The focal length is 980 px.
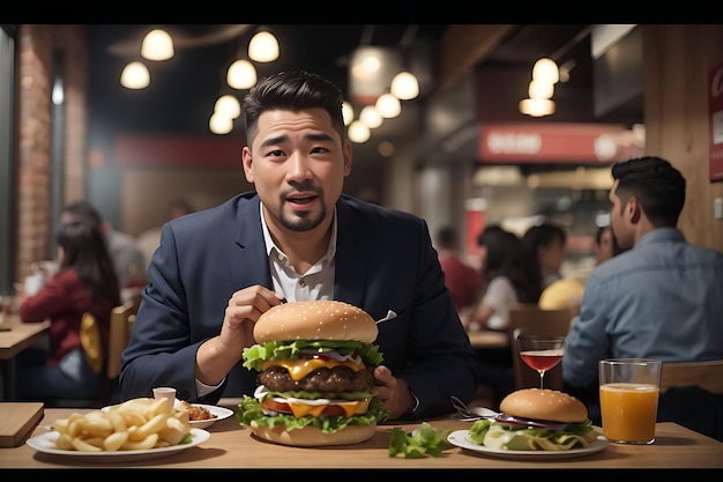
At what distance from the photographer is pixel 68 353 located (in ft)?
18.7

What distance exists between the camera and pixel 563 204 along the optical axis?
13.5 meters

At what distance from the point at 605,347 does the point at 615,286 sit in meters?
0.25

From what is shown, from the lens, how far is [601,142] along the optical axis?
12.6 metres

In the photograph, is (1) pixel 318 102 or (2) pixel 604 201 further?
(2) pixel 604 201

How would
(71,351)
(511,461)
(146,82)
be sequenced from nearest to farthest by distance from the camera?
(511,461), (71,351), (146,82)

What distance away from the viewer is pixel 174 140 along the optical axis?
15242mm

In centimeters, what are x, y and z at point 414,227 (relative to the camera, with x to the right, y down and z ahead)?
(15, -4, 279)

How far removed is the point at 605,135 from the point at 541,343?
10622 millimetres

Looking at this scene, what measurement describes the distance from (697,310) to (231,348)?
2.10 meters

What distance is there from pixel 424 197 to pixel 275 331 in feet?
47.0

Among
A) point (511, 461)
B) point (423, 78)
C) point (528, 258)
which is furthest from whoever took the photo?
point (423, 78)

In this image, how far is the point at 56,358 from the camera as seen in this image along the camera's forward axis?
575 cm

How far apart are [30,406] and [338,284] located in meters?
0.83

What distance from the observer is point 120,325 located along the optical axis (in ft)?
16.3

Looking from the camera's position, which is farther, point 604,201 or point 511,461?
point 604,201

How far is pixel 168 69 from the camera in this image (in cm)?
1398

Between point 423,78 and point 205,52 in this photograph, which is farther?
point 205,52

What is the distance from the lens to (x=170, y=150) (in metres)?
15.2

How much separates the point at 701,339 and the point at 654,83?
7.11 ft

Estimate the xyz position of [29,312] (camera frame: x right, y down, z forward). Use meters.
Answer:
(-1.89, 0.41, 5.58)

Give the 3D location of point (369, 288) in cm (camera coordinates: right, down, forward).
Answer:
(2, 13, 265)

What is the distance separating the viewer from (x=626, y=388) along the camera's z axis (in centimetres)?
218
